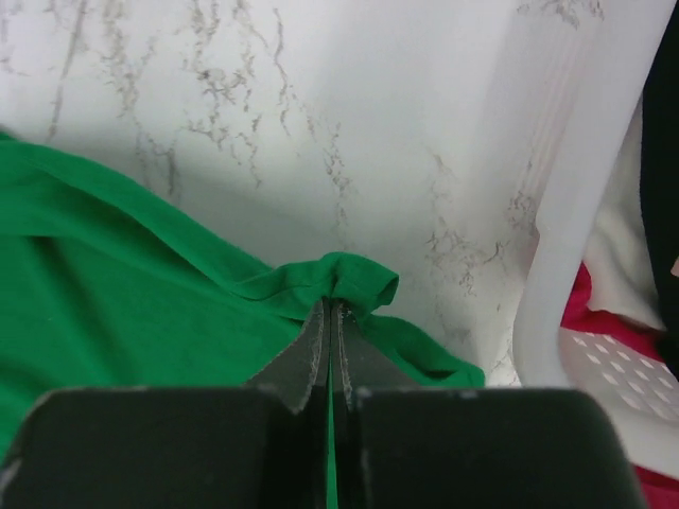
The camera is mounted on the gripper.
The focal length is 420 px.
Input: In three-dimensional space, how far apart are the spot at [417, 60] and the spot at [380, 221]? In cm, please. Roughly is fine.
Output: 9 centimetres
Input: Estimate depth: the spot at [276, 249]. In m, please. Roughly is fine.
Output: 0.24 metres
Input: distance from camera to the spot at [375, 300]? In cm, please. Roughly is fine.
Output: 16 centimetres
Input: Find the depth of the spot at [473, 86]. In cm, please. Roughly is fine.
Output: 22 centimetres
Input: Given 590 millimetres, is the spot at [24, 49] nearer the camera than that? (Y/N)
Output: Y
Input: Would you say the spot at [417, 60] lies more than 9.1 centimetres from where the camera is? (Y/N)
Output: Y
